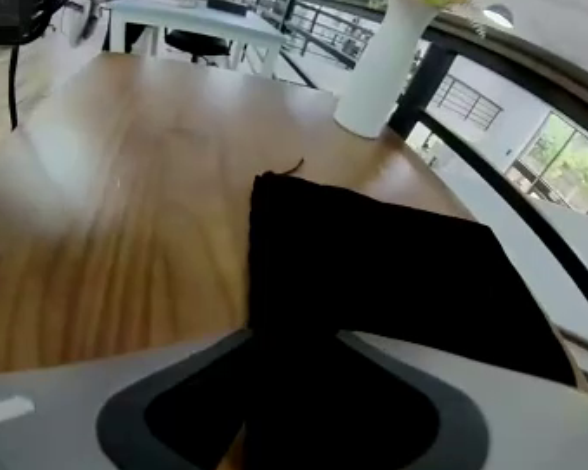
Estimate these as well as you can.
Q: Depth of the cloth bag at (387,273) from the viewer in m? No need to be exact. Number only.
A: 0.20
Q: What's the difference between how far the point at (250,125) is and how far the point at (153,141) is from the camera in m? No need to be exact. Number only.
A: 0.09
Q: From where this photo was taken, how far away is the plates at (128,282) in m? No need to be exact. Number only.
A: Not in the image
Q: Check if the point at (113,40) is closer to camera than the point at (332,136). True or false?
A: False
